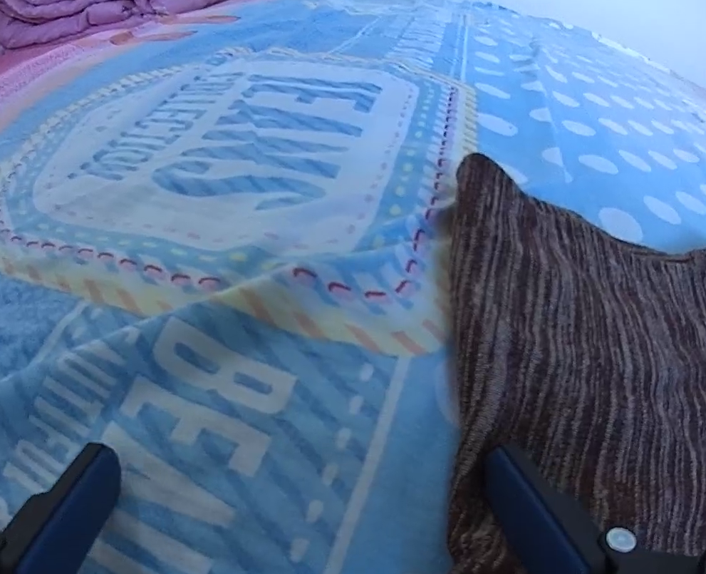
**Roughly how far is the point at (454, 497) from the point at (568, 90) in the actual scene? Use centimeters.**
44.2 cm

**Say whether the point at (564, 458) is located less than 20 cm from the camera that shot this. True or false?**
true

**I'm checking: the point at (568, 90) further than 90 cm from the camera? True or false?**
false

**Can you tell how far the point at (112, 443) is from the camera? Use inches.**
4.0 in

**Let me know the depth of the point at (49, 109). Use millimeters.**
288 mm

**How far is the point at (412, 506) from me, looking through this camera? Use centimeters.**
9.9 cm

